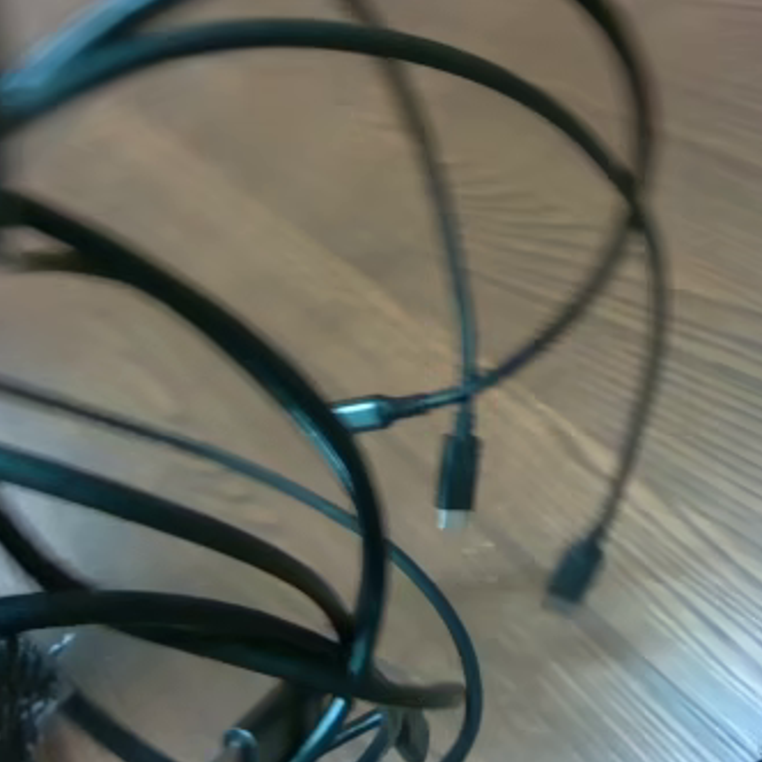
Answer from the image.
What is the projected distance from the fingertips to the small plug at [574, 572] along the approach direction?
The approach-axis offset between the TCP and the small plug at [574, 572] is 247 millimeters.
quick check: the small plug at [574, 572] left or right of the tool tip
Measured against the claw, the small plug at [574, 572] lies right.
